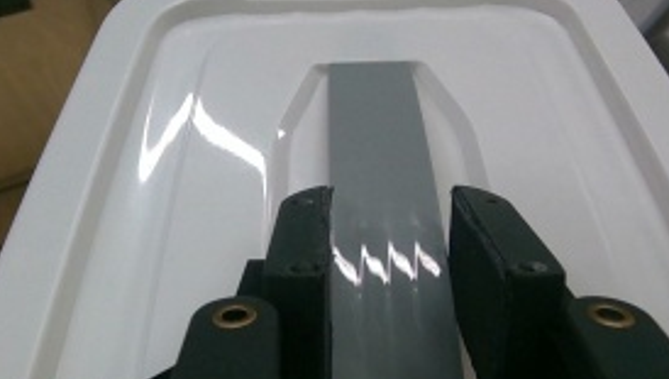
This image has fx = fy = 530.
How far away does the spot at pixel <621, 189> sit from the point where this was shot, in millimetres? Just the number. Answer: 152
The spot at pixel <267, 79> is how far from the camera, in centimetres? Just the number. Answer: 19.1
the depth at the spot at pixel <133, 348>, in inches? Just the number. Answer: 4.7
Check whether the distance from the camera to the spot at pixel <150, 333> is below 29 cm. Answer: Yes
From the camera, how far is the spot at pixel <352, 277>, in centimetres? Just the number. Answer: 11.0
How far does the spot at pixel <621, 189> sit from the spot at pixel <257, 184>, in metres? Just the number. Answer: 0.108
